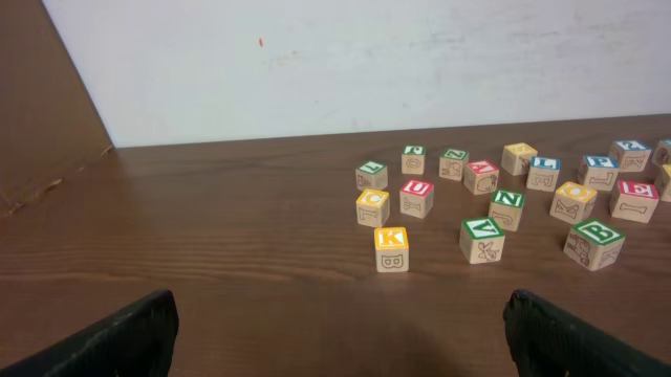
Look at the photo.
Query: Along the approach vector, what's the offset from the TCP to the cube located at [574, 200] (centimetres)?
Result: ~22.9 centimetres
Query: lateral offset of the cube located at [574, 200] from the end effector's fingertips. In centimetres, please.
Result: 23.7 centimetres right
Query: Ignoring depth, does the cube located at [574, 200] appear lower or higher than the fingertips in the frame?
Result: Higher
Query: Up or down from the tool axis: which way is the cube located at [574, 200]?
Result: Down
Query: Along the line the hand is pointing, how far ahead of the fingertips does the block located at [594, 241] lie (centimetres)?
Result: ~16.8 centimetres
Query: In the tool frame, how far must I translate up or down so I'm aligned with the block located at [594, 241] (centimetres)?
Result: 9.4 centimetres down
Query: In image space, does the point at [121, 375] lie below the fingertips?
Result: Yes
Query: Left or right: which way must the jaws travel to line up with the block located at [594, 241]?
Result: Right
